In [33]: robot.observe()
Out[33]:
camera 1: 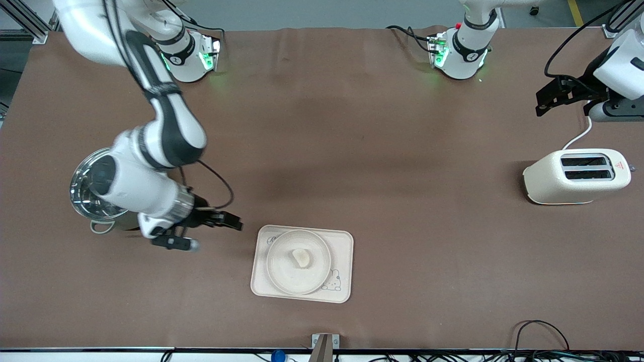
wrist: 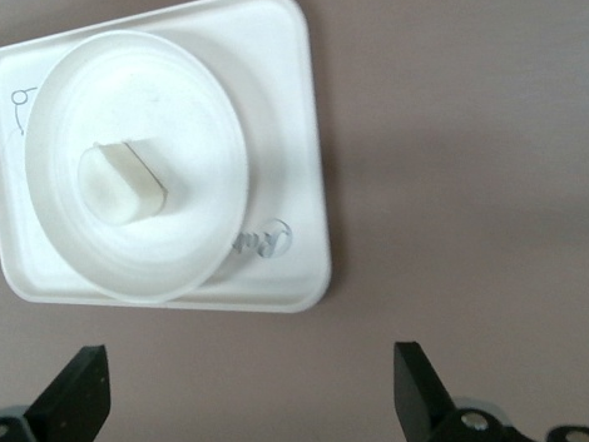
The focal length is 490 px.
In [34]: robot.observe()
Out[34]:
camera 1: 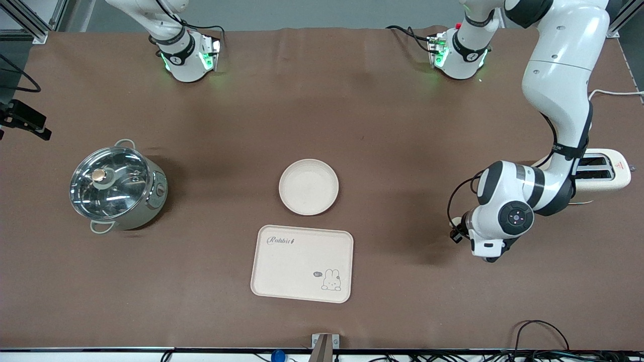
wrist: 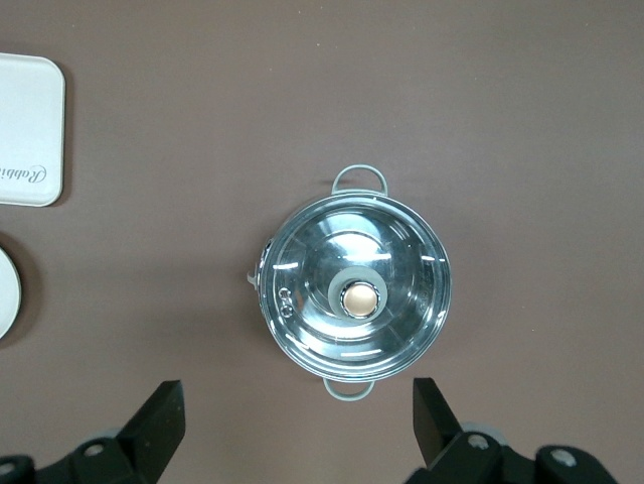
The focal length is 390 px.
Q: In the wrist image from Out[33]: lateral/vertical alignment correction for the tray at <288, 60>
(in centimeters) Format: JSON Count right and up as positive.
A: {"right_cm": 1.6, "up_cm": 11.7}
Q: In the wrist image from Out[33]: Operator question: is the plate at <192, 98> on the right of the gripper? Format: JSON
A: {"result": false}
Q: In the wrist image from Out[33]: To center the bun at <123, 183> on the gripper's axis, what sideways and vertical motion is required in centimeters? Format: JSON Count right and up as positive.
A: {"right_cm": -10.0, "up_cm": 3.4}
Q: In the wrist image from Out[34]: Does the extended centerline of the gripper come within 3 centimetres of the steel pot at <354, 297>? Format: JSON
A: {"result": false}
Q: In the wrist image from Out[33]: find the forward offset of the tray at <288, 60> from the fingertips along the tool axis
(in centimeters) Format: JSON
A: {"result_cm": 17.3}
